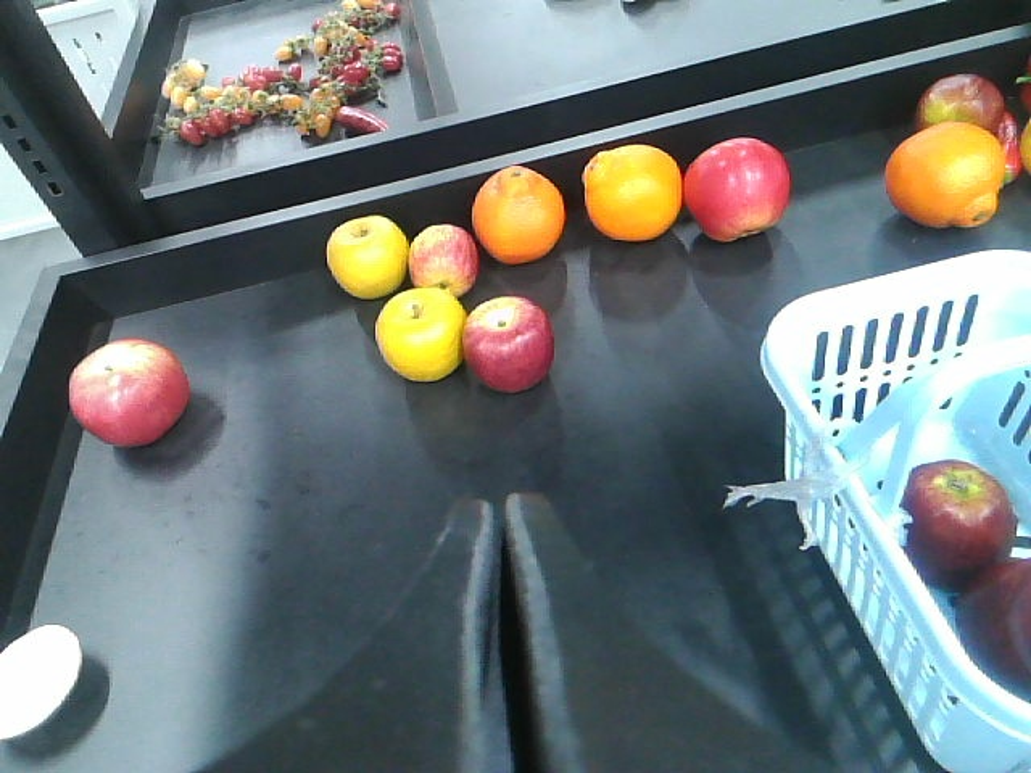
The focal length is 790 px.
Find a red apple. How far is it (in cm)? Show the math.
Location: (131, 387)
Edge pixels: (91, 353), (168, 429)
Apparent size = sqrt((168 - 91)**2 + (429 - 353)**2) = 108 px
Actual size ~ 8.9 cm
Depth = focal length * actual size / apparent size = 790 * 8.9 / 108 = 65.1 cm
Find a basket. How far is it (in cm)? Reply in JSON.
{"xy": [857, 374], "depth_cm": 53.7}
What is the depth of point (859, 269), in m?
0.71
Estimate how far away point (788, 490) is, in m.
0.42
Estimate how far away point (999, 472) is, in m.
0.55
